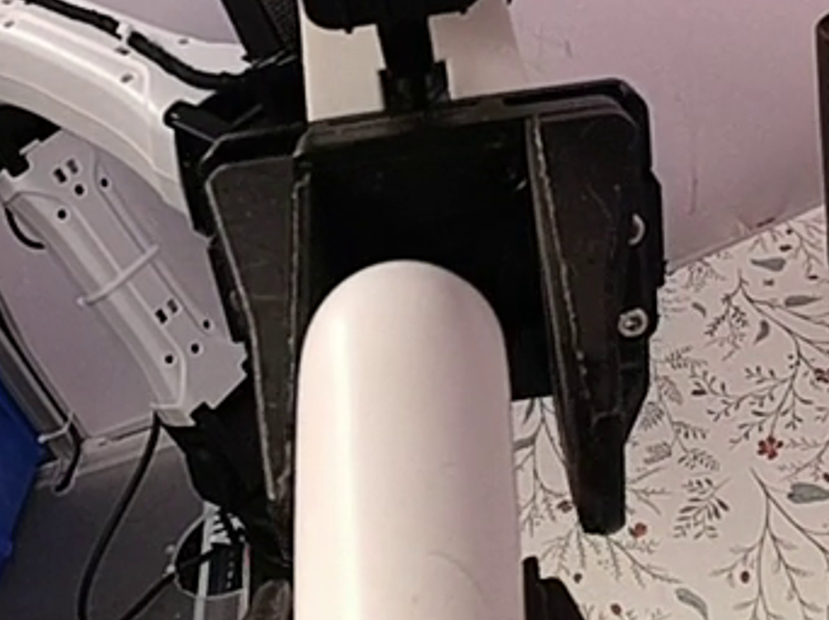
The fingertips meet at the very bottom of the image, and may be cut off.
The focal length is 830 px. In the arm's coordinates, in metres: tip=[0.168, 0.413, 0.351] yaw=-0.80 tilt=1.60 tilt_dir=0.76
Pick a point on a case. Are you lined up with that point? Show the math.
Case: pixel (406, 512)
Spot straight below the gripper: (414, 617)
Offset right in the image ~ 0.009 m
Offset up in the image ~ -0.008 m (measured parallel to the ground, though from here the point appears above the landing spot)
Image right, in the arm's axes = (cos(yaw), sin(yaw)) = (cos(-0.80), sin(-0.80)) = (0.697, -0.717)
Image up, in the arm's axes = (-sin(yaw), cos(yaw)) = (0.717, 0.697)
Move = offset right * image right + offset up * image up = 0.009 * (0.697, -0.717) + (-0.008) * (0.717, 0.697) = (0.001, -0.012) m
Goal = tip + move = (0.168, 0.413) + (0.001, -0.012) = (0.169, 0.401) m
Distance to move = sqrt(0.001**2 + (-0.012)**2) = 0.012 m
Lined up (within 0.02 m)? 0.012 < 0.02, so yes
